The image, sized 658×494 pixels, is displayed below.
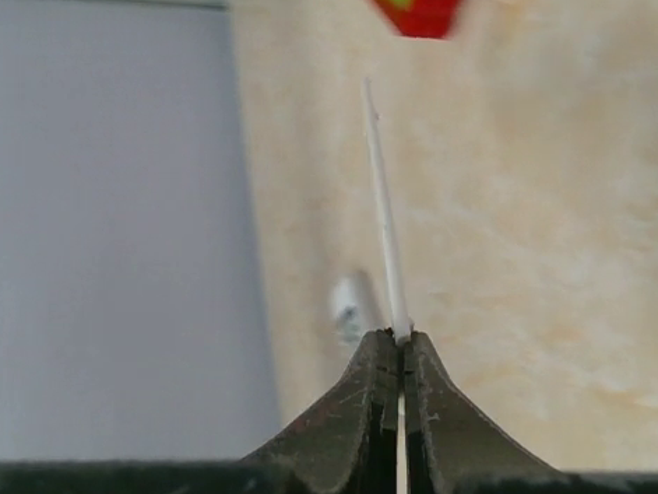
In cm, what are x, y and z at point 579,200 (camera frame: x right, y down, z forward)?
(11.4, -2.1, 26.3)

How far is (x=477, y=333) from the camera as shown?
0.35 metres

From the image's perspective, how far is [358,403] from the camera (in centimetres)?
9.6

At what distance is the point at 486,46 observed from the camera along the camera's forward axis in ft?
1.04

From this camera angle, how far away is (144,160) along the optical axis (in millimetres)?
839

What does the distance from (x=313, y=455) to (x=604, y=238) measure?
216mm

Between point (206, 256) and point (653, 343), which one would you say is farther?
point (206, 256)

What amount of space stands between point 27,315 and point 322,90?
0.48 meters

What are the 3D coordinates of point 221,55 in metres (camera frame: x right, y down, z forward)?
(-0.147, -0.269, 0.884)

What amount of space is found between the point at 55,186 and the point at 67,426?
11.58 inches

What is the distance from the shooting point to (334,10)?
0.50m

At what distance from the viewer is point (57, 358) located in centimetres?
78.7

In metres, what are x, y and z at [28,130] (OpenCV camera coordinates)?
(-0.361, -0.141, 0.795)

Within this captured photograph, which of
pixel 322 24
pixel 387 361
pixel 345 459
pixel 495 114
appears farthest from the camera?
pixel 322 24

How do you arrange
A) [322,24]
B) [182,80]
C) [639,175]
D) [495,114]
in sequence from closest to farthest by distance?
[639,175] < [495,114] < [322,24] < [182,80]

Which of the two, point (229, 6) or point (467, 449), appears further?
point (229, 6)

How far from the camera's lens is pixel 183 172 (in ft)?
2.80

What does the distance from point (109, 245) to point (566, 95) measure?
0.68m

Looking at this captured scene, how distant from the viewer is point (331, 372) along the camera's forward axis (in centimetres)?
60.0

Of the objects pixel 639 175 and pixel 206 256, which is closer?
pixel 639 175

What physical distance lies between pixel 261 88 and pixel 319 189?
0.665ft

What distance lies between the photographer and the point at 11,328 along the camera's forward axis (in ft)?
2.53

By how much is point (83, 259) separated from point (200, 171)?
0.19m
